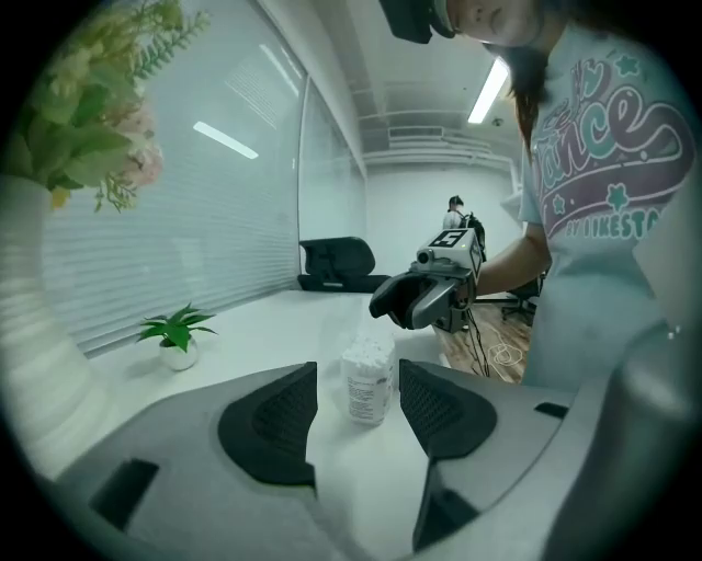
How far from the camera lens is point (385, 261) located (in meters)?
2.887

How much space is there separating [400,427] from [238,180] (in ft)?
2.516

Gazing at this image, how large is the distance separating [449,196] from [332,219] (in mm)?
2410

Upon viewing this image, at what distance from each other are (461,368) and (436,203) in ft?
8.586

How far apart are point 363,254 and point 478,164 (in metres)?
3.451

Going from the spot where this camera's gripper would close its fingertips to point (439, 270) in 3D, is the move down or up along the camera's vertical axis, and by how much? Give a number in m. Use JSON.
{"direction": "up", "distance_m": 0.070}

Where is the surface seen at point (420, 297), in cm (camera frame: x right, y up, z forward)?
(7.3, -1.9, 18.4)

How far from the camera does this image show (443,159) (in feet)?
7.366

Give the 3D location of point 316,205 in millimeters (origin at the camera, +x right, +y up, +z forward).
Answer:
(-282, 527, 1072)

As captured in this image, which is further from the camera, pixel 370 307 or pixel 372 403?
pixel 370 307

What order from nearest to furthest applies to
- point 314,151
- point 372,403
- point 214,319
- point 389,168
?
point 372,403, point 214,319, point 314,151, point 389,168

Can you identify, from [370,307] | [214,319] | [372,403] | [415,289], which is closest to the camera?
[372,403]

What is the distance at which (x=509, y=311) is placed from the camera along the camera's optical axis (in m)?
2.097

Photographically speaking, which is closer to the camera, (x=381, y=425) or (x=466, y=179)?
(x=381, y=425)

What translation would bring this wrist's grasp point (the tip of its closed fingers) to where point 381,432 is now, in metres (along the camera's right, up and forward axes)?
(0.013, -0.076, 0.002)

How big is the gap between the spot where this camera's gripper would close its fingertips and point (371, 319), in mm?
288

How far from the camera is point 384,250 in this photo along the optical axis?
2866mm

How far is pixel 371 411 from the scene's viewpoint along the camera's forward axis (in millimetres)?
118

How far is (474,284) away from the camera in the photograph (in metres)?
0.209

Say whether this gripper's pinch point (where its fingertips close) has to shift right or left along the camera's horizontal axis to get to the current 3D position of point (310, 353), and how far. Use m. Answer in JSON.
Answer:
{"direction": "left", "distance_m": 0.081}

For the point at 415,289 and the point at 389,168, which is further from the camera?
the point at 389,168

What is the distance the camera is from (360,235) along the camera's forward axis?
7.654 ft

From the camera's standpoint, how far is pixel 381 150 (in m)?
2.369

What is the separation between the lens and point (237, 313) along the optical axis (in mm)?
416

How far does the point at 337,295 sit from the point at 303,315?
0.245 m

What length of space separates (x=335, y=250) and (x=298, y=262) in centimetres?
36.0

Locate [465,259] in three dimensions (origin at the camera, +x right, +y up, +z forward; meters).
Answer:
(0.149, 0.030, 0.204)
